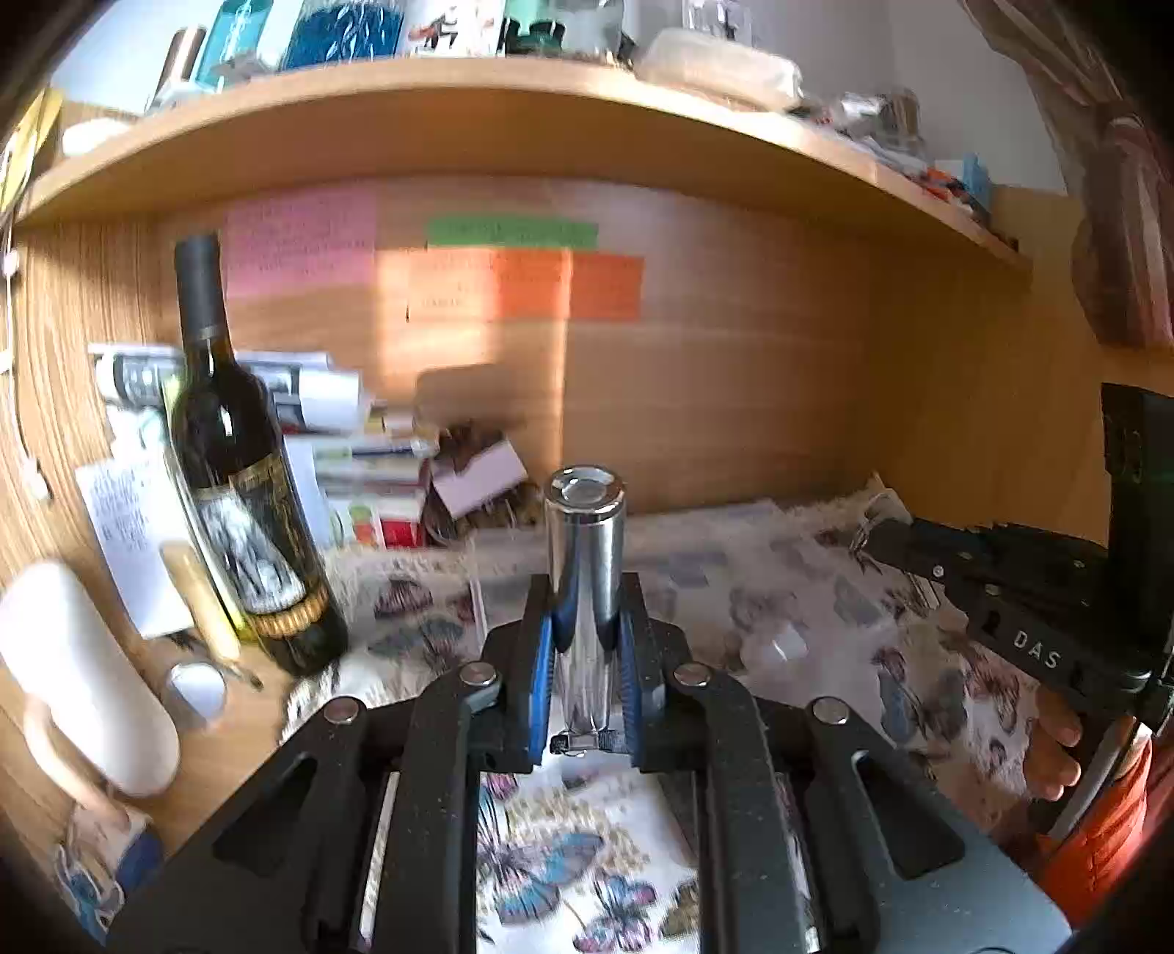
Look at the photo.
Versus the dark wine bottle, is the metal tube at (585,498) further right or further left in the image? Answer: right
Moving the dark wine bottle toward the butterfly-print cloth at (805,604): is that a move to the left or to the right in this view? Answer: right
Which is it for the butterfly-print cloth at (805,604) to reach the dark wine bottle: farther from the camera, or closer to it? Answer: closer
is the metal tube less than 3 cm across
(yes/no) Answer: yes
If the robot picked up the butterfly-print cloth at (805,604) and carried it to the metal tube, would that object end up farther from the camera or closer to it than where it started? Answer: closer
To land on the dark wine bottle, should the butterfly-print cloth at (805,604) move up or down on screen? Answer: up
